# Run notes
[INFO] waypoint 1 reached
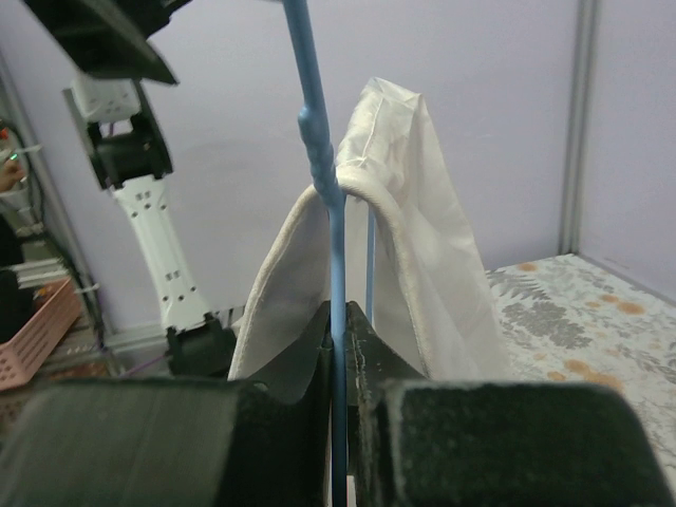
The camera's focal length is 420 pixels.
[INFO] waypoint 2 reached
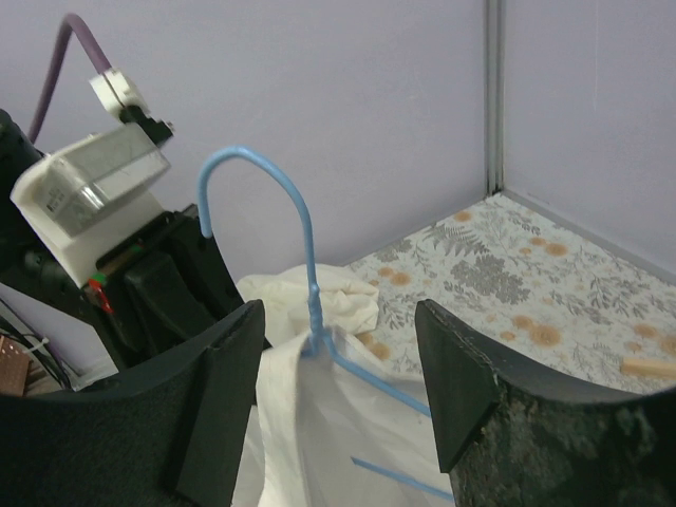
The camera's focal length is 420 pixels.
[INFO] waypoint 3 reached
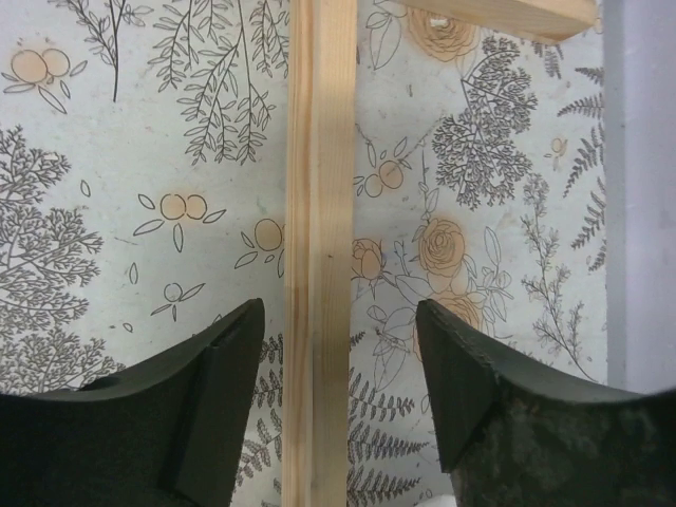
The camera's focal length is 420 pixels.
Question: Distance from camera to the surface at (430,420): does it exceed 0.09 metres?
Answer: Yes.

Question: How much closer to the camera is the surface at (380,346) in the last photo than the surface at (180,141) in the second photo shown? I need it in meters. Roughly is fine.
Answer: 0.49 metres.

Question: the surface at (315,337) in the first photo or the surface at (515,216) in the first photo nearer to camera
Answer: The surface at (315,337) in the first photo.

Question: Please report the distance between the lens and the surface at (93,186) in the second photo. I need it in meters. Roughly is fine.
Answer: 0.16 metres.

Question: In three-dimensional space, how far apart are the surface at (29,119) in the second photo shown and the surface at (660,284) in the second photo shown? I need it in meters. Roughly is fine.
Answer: 1.01 metres.

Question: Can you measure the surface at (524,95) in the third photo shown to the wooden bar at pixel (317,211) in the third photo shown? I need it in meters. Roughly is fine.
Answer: 0.15 metres.

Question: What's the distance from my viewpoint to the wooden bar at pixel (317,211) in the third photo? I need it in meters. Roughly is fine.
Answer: 0.13 metres.

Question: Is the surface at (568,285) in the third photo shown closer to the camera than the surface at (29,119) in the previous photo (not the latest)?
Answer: Yes.

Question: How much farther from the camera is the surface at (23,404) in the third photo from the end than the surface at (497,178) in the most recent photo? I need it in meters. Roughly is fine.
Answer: 0.47 metres.

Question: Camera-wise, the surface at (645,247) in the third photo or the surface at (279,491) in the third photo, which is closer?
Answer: The surface at (279,491) in the third photo.

